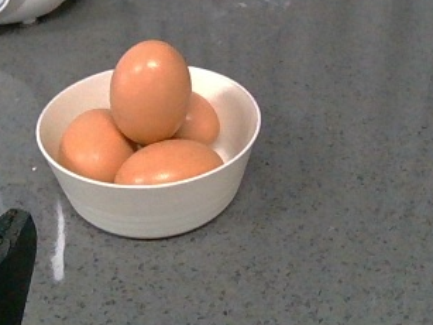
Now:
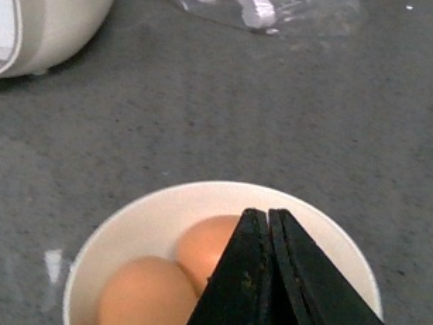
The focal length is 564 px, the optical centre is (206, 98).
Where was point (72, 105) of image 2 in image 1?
[55, 43]
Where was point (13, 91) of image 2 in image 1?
[7, 34]
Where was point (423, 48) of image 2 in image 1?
[352, 2]
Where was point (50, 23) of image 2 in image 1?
out of view
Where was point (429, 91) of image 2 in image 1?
[350, 30]
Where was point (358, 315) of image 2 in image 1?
on the gripper
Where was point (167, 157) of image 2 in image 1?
hidden
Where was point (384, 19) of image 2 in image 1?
out of view
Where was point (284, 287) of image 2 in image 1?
on the gripper
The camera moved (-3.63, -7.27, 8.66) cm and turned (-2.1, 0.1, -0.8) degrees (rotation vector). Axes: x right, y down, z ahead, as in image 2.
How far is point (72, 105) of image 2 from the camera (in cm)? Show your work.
Same point in image 1: (55, 43)
Lens distortion: small
With the camera's turn undone = (55, 43) rotated by (2.1, -0.1, 0.8) degrees = (54, 20)
Parallax in y = 20 - 105 = -85 px
Pixels from centre = 20 - 98 = -78 px
Depth = (focal length × move down - pixels from centre × move ahead) / parallax = (564 × (-7.27) - (-78) × 8.66) / (-85) = (-4100.28 - (-675.48)) / (-85) = -3424.8 / (-85) = 40.3 cm
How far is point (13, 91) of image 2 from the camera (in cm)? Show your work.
Same point in image 1: (7, 34)
Lens distortion: small
With the camera's turn undone = (7, 34) rotated by (2.1, -0.1, 0.8) degrees = (6, 10)
Parallax in y = 10 - 91 = -81 px
Pixels from centre = 10 - 98 = -88 px
Depth = (focal length × move down - pixels from centre × move ahead) / parallax = (564 × (-7.27) - (-88) × 8.66) / (-81) = (-4100.28 - (-762.08)) / (-81) = -3338.2 / (-81) = 41.2 cm
